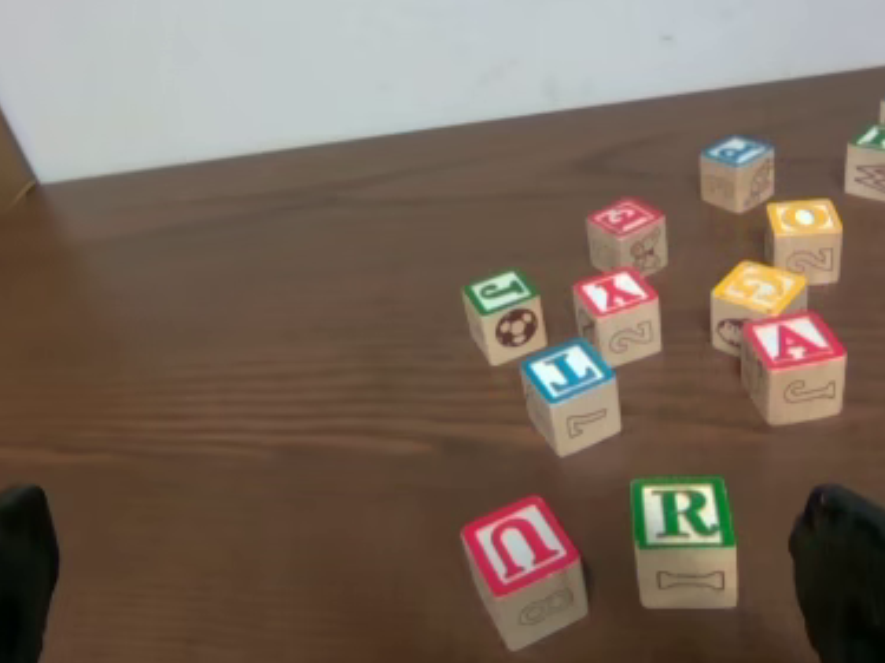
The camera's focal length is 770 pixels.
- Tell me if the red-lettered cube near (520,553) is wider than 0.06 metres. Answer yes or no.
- no
